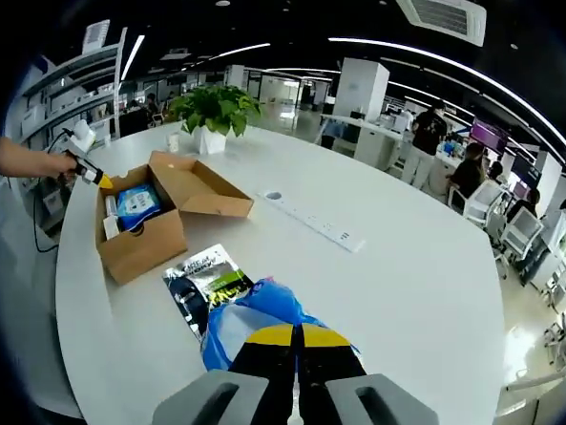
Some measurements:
Find the depth of the cardboard shoe box seen at (141, 242). Measure in centimeters. about 25.6 centimetres
I want to know how far the crumpled blue bag seen at (262, 317) is from the camera. Measure in centimeters. about 12.3 centimetres
Between the printed black pouch seen at (204, 284) and the big white desk seen at (432, 269), which is at greater depth? the big white desk
If I'm looking through this camera, how far away is the long white power strip seen at (314, 222)? Measure in centimeters. about 45.3 centimetres
Could you estimate how far point (196, 372) is from the camera? Measure in centimeters. about 16.8 centimetres
How far apart are the big white desk seen at (432, 269) and the long white power strip seen at (314, 222) in real space, point to point? Measure in centimeters. about 30.1 centimetres
Roughly how far is point (410, 90) from the crumpled blue bag seen at (262, 317) in the actual scene? Measure in centimeters. about 716.2 centimetres
depth of point (162, 227)
Measure in centimeters. about 27.8 centimetres
